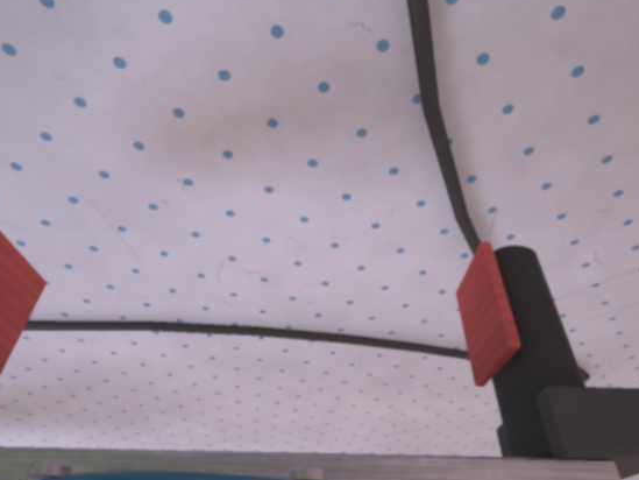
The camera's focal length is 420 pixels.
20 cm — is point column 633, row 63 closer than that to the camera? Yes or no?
Yes.
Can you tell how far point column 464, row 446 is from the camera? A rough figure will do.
Around 35 cm.
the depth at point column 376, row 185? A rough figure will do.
Around 13 cm.
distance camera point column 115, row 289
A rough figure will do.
Around 17 cm.
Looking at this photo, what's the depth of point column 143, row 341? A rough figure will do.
Around 21 cm.
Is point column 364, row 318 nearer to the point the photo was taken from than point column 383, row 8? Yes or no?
No.
